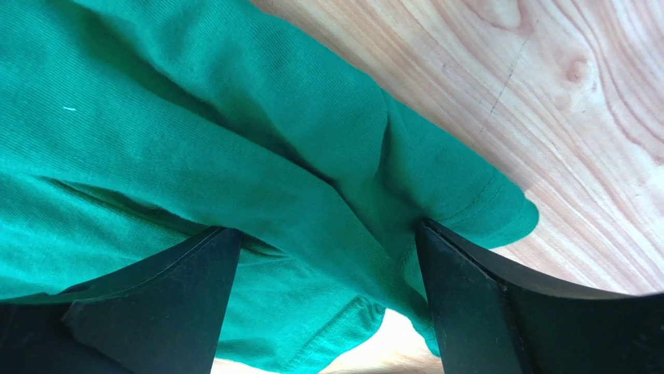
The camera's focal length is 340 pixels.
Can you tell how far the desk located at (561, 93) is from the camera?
About 12.6 centimetres
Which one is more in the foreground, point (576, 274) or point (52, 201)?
Point (52, 201)
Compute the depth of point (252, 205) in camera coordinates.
About 13.1 centimetres
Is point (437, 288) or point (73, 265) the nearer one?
Point (437, 288)
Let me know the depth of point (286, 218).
About 13.6 centimetres
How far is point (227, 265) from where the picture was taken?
About 13.5 centimetres
